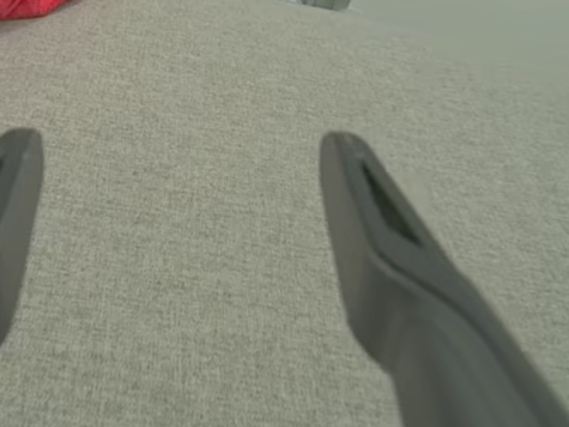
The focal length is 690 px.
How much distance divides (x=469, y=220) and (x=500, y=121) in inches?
3.82

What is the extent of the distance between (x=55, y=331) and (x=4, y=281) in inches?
5.45

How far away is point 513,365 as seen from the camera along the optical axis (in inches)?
2.94

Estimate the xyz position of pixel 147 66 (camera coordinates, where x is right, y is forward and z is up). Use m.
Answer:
(-0.067, 0.328, 0.072)

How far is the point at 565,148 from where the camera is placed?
1.255 ft

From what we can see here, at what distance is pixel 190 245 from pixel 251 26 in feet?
0.641

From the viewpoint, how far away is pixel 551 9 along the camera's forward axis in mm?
814

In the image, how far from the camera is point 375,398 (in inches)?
9.16

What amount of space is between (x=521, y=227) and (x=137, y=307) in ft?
0.573

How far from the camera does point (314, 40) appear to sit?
409 mm

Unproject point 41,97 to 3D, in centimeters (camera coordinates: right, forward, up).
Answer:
(-10.6, 28.7, 5.0)

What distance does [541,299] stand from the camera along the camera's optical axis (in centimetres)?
28.8

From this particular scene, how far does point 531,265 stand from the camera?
0.301m

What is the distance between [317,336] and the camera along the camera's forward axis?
0.242 meters

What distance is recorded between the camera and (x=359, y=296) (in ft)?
0.297

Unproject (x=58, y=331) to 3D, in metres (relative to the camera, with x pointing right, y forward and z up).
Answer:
(-0.070, 0.213, -0.037)

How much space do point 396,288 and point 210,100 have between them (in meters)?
0.252

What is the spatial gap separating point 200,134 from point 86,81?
0.060m
